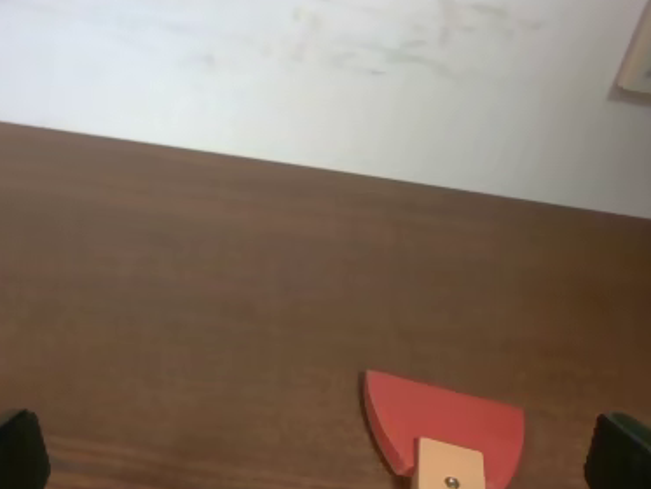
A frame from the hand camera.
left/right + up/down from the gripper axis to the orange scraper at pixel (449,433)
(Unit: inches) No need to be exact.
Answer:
You'd move 3 inches to the right and 6 inches down.
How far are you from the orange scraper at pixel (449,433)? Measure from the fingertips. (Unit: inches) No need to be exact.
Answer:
I estimate 10 inches.
